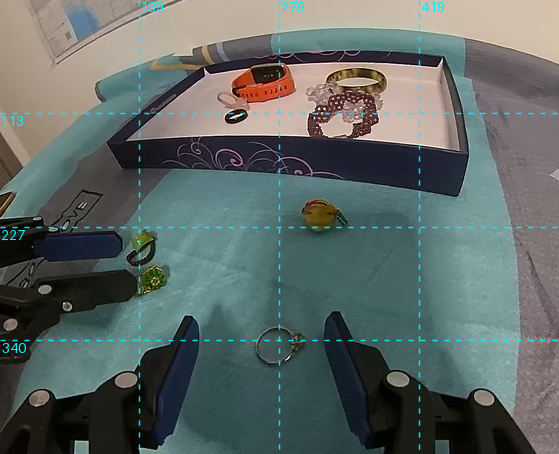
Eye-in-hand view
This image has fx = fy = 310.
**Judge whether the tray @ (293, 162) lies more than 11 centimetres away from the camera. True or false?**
True.

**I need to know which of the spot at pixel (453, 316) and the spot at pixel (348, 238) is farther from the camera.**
spot at pixel (348, 238)

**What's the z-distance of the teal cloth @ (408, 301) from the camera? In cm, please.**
12.5

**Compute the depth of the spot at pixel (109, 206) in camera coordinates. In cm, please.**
23.3

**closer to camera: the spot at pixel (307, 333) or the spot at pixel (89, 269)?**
spot at pixel (307, 333)

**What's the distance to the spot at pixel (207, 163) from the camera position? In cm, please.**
22.6

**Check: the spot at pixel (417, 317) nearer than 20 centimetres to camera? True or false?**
True.

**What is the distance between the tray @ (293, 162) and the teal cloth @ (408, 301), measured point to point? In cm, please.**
11.2

